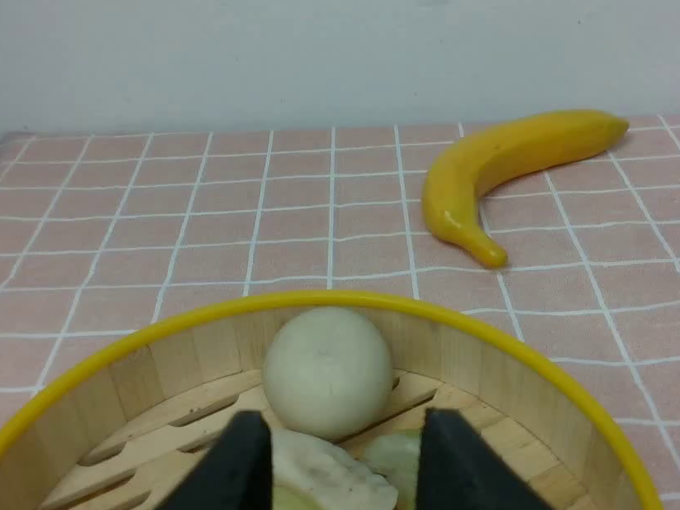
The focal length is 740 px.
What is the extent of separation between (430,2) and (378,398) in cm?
32.1

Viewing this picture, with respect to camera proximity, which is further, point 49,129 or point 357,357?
point 49,129

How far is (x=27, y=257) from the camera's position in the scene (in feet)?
1.446

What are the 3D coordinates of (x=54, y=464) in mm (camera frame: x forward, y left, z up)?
(274, 106, -78)

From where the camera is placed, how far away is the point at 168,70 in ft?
1.782

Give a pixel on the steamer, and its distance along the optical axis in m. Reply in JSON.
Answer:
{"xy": [144, 369], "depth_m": 0.290}

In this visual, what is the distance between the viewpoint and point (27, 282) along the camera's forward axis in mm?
421

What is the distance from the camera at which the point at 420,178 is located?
1.583 ft

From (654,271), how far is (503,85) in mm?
201

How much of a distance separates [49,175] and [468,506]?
1.612 ft

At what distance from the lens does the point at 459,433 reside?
0.105m

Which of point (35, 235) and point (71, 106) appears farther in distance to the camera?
point (71, 106)

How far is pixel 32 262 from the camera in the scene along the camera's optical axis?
43.6 cm

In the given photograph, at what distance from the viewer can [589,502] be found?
10.08 inches

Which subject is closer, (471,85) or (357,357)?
(357,357)

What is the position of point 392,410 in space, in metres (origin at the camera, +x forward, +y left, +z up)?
(0.298, -0.021, -0.063)

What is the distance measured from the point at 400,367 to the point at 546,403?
0.220 ft

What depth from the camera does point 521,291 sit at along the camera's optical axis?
1.270 feet
